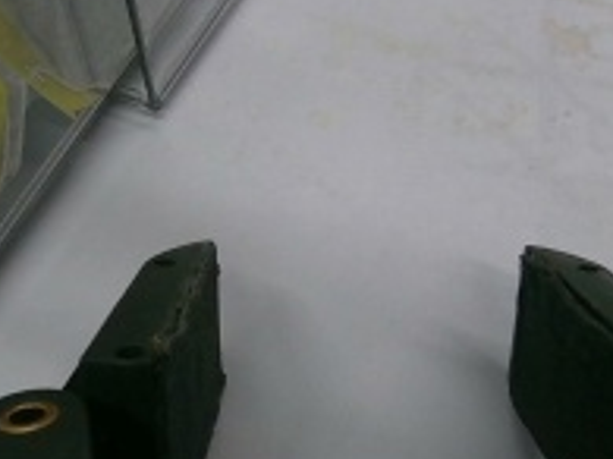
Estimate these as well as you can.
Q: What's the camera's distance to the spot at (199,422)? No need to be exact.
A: 8 cm or so.
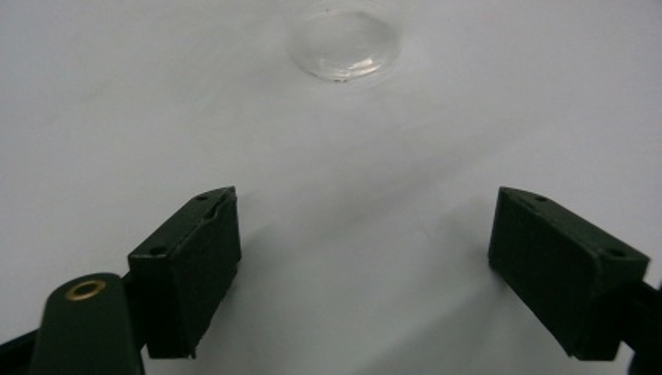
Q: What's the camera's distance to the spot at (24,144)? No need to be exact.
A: 13 cm or so.
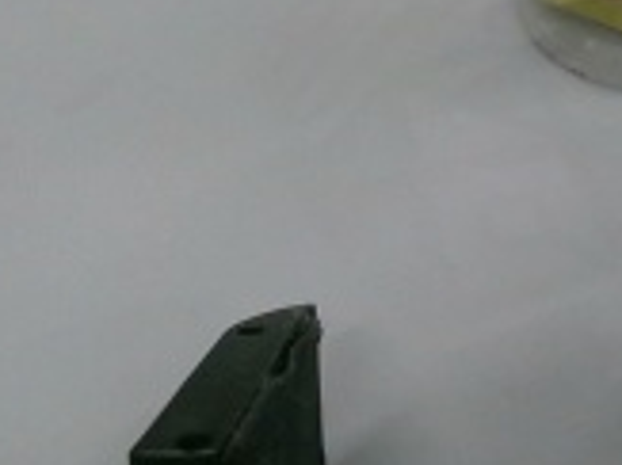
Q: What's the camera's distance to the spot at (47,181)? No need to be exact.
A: 16 cm or so.
